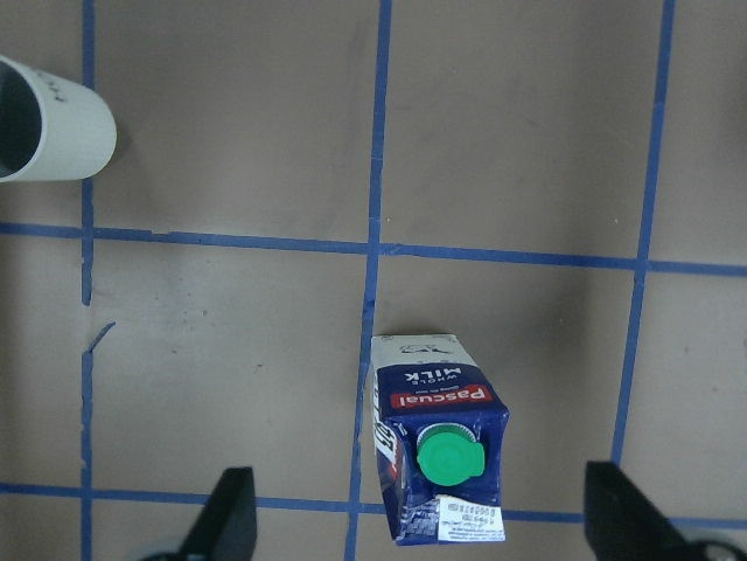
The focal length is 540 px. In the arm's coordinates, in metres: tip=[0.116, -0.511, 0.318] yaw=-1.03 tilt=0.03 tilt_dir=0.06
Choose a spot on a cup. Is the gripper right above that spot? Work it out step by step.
Cup: pixel (58, 129)
Going straight down, the gripper lands at: (386, 322)
Error right in the image ≈ -0.220 m
Error up in the image ≈ 0.152 m
Image right, in the arm's axes = (cos(yaw), sin(yaw)) = (cos(-1.03), sin(-1.03)) = (0.515, -0.857)
Image up, in the arm's axes = (-sin(yaw), cos(yaw)) = (0.857, 0.515)
Move = error right × image right + error up × image up = -0.220 × (0.515, -0.857) + 0.152 × (0.857, 0.515) = (0.017, 0.267) m
Target = tip + move = (0.116, -0.511) + (0.017, 0.267) = (0.133, -0.244) m
Distance to move = √(0.017² + 0.267²) = 0.268 m
Lined up (within 0.02 m)? 0.268 ≥ 0.02, so no
